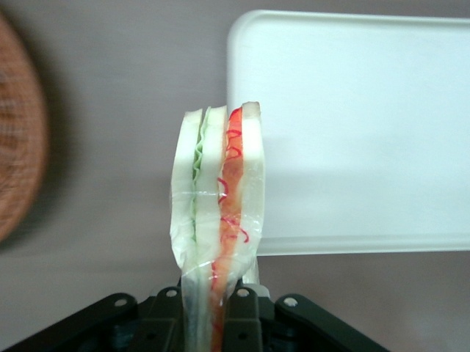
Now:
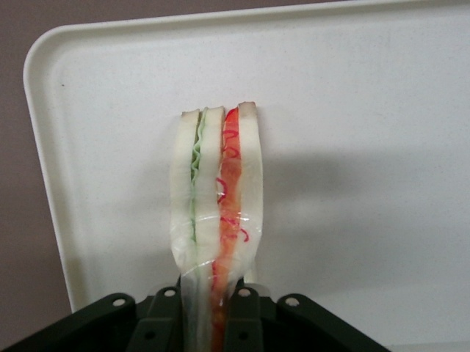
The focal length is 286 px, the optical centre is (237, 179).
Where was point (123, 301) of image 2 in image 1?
on the gripper
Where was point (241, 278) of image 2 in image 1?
on the gripper
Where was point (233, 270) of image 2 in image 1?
moved
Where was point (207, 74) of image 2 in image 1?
[338, 51]
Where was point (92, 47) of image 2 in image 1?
[273, 25]
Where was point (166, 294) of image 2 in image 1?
on the gripper
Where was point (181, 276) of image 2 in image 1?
on the gripper
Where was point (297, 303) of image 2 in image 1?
on the gripper
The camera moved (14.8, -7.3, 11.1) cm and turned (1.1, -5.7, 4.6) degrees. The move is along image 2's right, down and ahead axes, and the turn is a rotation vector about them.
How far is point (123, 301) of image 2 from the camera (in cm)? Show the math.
In image 1: it moves with the camera, so can't triangulate
Depth by eye ~ 11.0 cm
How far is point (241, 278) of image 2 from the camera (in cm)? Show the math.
In image 1: it moves with the camera, so can't triangulate
Depth by eye ~ 13.0 cm
